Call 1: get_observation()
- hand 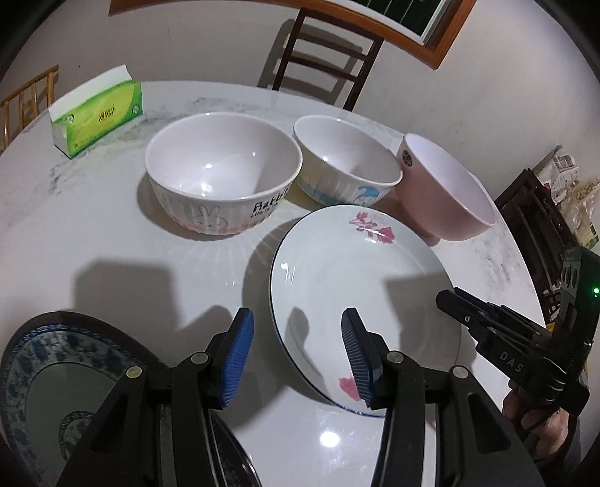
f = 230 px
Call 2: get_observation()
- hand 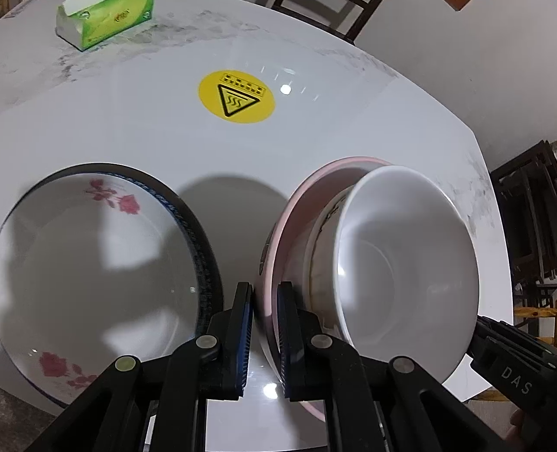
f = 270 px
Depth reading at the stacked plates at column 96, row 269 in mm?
174
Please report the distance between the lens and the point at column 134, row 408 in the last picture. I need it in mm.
50
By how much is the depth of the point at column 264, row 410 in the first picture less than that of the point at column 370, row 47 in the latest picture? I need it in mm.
858
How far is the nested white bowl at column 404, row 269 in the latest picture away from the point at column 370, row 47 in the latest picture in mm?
1225
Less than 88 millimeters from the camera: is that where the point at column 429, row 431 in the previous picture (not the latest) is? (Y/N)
N
